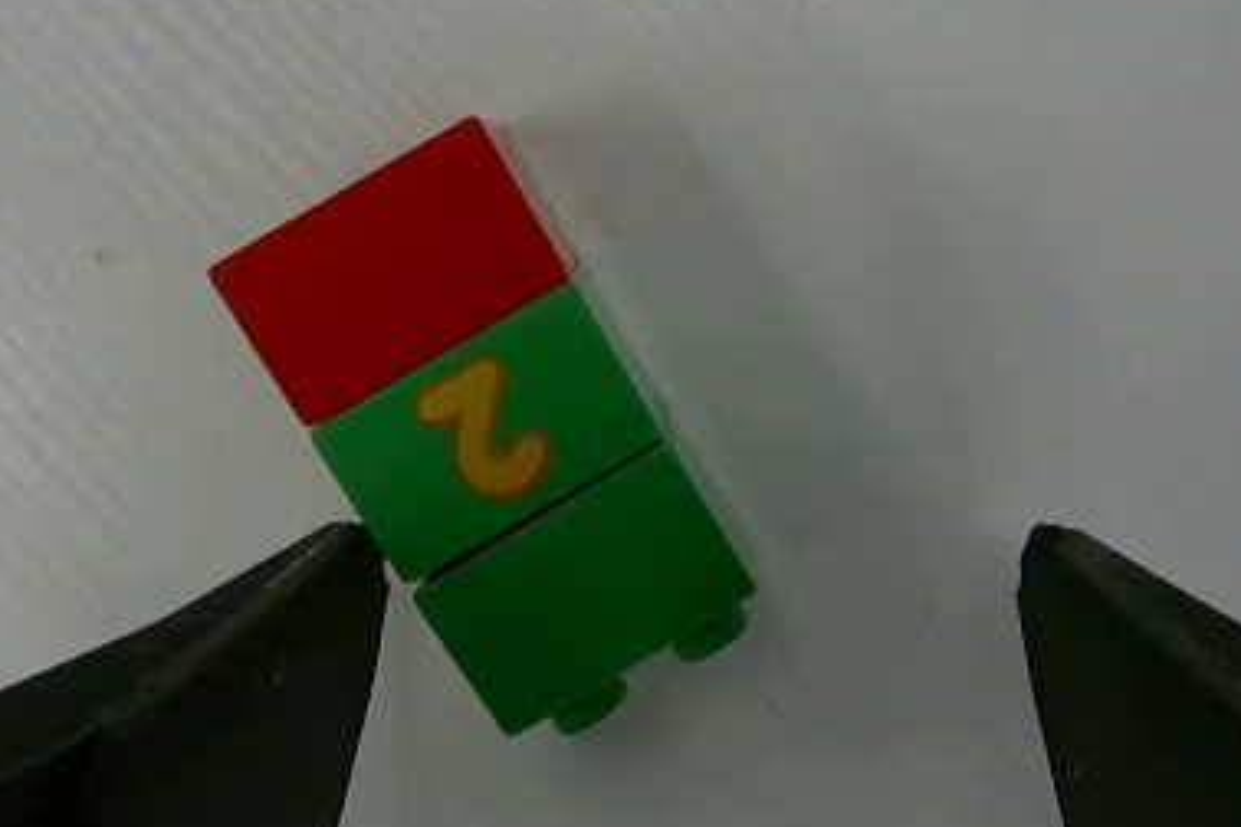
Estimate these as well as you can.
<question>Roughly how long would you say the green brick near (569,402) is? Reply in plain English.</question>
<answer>The true length of the green brick near (569,402), not its pixel size, is 3.1 cm.</answer>
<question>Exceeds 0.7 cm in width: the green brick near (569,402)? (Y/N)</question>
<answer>Y</answer>
